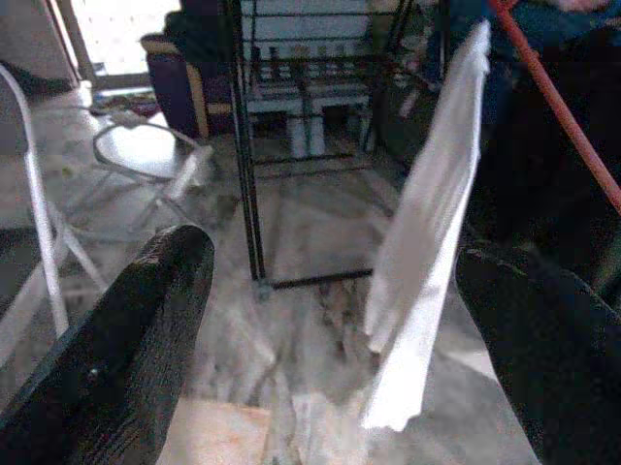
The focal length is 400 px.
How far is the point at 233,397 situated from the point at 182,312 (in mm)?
878

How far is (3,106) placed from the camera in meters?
0.629

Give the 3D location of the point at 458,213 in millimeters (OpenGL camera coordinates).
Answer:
(174, 24, -472)

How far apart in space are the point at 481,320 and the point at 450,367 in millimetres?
951

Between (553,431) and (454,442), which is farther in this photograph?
(454,442)

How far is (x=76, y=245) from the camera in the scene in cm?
76.7

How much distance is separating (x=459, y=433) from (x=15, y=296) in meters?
0.866

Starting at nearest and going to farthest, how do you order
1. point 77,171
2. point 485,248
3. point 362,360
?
point 485,248
point 362,360
point 77,171

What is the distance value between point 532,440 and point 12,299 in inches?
29.17

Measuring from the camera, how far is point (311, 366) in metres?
0.933

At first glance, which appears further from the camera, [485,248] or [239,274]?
[239,274]

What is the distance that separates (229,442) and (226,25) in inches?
36.07

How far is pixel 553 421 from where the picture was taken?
68 millimetres

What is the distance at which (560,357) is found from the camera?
6.5cm

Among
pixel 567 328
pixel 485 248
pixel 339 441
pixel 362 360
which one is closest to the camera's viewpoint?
pixel 567 328

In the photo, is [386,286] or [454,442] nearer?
[386,286]

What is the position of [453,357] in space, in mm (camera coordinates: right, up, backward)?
(344, -307, -966)

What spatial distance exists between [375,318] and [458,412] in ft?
1.129

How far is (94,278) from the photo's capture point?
0.838m

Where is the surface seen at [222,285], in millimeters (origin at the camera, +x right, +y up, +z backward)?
(-260, -148, -1123)

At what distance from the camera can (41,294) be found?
66.2 centimetres

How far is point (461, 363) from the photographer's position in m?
0.954

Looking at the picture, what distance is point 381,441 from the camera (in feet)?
2.649
